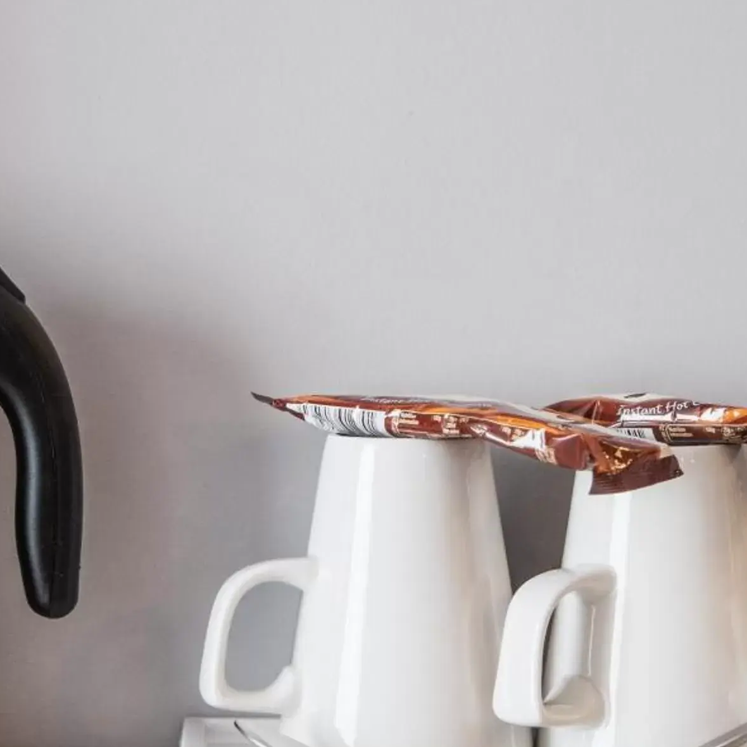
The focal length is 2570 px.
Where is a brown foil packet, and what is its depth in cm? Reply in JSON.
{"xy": [497, 431], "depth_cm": 94.3}
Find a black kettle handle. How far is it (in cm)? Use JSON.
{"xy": [23, 383], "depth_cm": 98.4}
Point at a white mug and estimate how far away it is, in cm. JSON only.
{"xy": [387, 611], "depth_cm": 95.7}
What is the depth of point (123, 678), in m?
1.06
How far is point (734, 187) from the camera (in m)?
1.07
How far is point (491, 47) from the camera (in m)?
1.07
